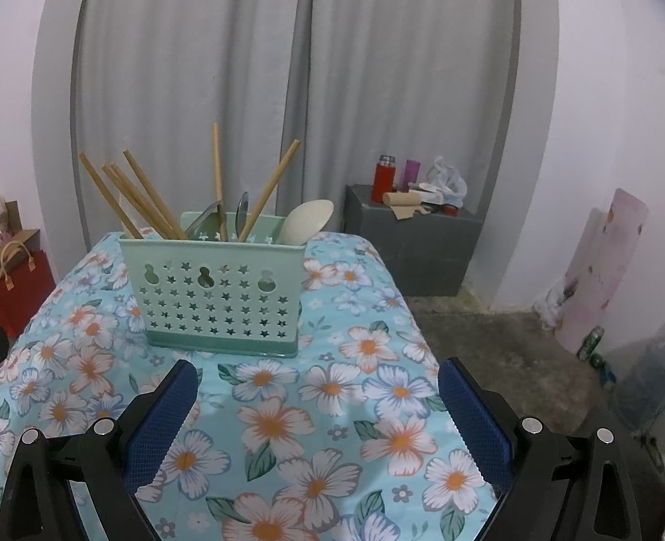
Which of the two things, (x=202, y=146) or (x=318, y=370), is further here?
(x=202, y=146)

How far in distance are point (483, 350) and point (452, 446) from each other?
98.2 cm

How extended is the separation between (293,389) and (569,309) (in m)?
1.604

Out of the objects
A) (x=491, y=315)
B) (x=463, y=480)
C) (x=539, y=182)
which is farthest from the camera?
(x=491, y=315)

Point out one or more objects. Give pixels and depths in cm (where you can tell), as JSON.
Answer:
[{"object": "grey curtains", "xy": [301, 82], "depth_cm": 94.5}, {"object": "water jug", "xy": [652, 380]}, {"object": "mint-green utensil caddy", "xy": [218, 292], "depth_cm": 24.9}, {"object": "floral tablecloth", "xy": [311, 424], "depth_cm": 22.9}, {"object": "cream spoon", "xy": [308, 220], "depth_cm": 25.6}, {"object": "red bottle", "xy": [384, 176], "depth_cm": 104.4}]

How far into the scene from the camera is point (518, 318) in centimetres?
128.6

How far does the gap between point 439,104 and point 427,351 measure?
120.7cm

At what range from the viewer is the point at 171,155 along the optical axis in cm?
103.3

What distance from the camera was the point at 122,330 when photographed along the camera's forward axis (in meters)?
0.265

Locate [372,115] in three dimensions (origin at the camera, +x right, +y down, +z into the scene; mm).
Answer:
(173, -635, 1106)

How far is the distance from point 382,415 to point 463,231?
1038 millimetres

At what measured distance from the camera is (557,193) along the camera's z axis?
1030 millimetres

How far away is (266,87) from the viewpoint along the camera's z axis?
911mm

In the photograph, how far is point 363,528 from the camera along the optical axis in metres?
0.152

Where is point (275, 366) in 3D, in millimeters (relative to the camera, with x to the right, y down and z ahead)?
(-55, 94, 281)

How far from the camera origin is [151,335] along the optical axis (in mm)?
265

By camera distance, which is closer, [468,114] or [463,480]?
[463,480]

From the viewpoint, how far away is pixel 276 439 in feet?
0.691
